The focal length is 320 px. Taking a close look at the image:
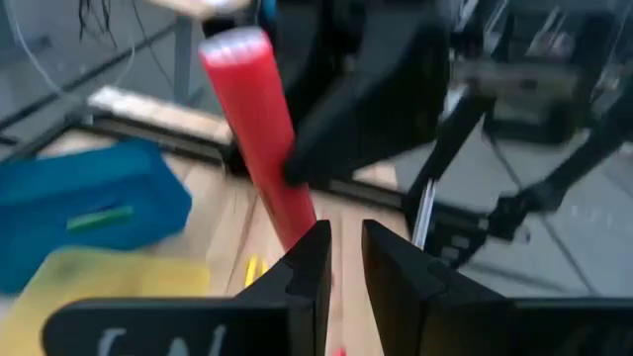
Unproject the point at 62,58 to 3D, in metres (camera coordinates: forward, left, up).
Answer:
(2.448, 1.983, 0.946)

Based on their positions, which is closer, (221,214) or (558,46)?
(558,46)

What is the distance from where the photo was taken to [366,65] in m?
0.12

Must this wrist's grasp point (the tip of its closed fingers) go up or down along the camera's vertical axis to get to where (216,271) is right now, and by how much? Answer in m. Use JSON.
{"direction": "down", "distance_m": 0.122}

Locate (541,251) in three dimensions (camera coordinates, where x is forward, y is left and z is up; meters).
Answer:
(2.293, -1.610, -0.511)

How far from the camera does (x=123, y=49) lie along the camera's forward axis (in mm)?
2803

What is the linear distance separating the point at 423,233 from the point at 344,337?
29.5 centimetres

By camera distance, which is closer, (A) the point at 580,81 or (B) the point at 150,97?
(A) the point at 580,81

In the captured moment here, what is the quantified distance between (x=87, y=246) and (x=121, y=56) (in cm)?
288.0

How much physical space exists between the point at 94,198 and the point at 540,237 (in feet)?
9.35

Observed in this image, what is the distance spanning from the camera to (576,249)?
2.45 meters

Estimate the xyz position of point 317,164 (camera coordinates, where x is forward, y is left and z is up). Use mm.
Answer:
(106, 0, 5)

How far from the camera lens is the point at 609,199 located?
3366 mm

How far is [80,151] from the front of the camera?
1.689ft

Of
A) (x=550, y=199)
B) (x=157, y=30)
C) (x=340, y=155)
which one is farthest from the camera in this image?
(x=157, y=30)

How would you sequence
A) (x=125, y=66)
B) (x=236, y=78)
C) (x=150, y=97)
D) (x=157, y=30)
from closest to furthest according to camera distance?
(x=236, y=78) → (x=150, y=97) → (x=125, y=66) → (x=157, y=30)

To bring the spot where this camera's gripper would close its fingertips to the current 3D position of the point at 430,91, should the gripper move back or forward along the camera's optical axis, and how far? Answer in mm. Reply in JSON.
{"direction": "forward", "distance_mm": 23}

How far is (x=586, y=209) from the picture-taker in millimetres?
3036

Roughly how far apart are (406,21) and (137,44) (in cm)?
351.1

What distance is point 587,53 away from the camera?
11.6 cm

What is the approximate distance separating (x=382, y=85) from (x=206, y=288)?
1.453 ft

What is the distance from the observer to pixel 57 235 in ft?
1.53

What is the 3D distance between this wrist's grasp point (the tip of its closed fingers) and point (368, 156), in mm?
34

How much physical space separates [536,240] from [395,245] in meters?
2.85

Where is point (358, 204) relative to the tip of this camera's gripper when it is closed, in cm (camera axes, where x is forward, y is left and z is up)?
(61.6, -7.9, -3.3)

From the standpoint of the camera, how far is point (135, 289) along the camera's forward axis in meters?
0.44

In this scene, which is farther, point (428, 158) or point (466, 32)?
point (428, 158)
